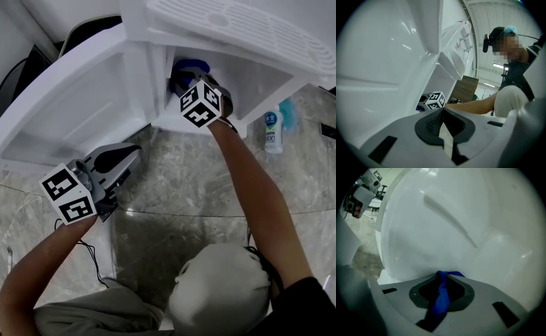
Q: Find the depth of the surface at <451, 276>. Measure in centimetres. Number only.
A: 9.5
